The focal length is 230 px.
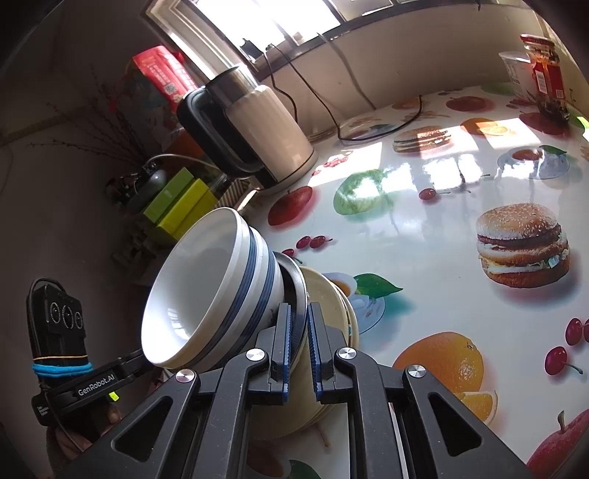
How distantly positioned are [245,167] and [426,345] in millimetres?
322

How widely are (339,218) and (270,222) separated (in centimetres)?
12.4

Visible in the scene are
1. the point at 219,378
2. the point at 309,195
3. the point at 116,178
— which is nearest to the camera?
the point at 219,378

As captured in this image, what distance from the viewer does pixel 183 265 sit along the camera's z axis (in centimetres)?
17.0

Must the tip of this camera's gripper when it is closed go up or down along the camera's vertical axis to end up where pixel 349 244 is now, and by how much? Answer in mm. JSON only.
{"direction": "up", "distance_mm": 43}

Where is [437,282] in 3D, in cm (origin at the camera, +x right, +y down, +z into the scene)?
(10.7, 2.4, 14.3)

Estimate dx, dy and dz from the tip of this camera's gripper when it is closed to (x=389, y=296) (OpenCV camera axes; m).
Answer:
(0.073, -0.001, 0.032)

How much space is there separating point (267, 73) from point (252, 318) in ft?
2.015

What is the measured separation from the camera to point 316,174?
14.18 inches

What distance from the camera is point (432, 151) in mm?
228

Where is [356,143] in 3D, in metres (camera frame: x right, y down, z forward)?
(0.111, -0.189, 0.357)

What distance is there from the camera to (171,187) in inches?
17.82

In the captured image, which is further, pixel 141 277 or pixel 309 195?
pixel 141 277

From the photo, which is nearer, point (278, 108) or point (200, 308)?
point (200, 308)

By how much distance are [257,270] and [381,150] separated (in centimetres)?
28.4

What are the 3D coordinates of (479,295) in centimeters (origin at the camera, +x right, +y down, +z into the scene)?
(12.8, 3.1, 11.5)

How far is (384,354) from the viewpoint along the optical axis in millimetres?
136

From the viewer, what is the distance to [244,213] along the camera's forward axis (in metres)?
0.429

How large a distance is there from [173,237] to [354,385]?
0.478 meters

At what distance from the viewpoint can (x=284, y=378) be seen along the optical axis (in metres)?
0.069

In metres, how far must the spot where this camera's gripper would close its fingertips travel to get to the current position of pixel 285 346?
0.047

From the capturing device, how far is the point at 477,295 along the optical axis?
0.382 ft

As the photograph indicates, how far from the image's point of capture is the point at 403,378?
62 mm

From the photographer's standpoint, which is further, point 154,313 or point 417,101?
point 417,101

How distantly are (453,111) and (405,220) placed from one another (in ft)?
0.872

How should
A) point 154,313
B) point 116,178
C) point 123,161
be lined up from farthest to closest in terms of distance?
point 116,178
point 123,161
point 154,313

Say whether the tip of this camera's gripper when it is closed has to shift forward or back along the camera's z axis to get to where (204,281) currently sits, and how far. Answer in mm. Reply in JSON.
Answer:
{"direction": "forward", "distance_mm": 35}
